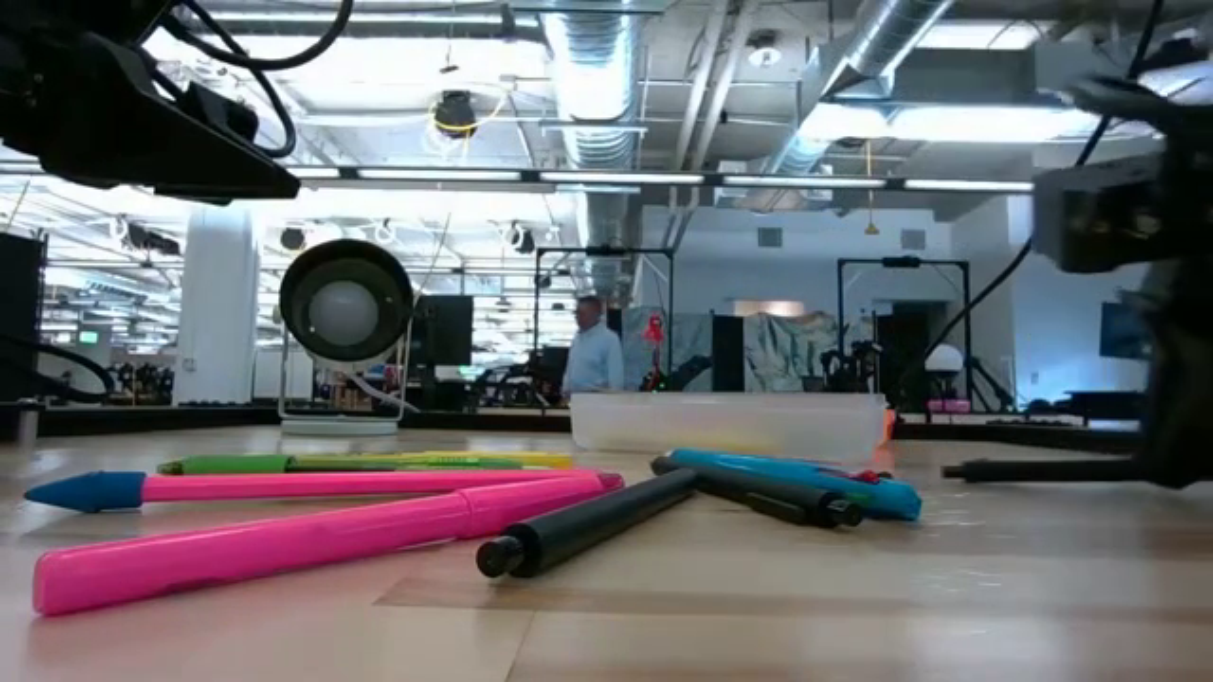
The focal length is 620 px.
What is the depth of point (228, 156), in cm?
27.2
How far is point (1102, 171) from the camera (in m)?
0.237
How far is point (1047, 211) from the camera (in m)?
0.242
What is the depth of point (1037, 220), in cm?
25.3
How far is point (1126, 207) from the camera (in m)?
0.203
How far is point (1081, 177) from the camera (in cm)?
23.7
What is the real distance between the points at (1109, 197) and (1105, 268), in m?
0.028
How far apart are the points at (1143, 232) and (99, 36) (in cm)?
39.0
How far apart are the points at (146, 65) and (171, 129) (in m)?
0.079
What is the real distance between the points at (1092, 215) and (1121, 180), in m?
0.021
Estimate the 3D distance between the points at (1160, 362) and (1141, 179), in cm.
10.6
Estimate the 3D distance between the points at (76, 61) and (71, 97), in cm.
1.4
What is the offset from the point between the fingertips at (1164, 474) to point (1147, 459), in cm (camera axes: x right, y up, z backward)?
-0.5, 0.6, -0.3
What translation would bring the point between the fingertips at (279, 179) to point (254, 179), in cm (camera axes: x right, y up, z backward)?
-0.3, -0.4, 1.4
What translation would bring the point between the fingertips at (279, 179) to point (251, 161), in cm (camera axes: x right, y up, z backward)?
-0.4, 0.3, 1.6
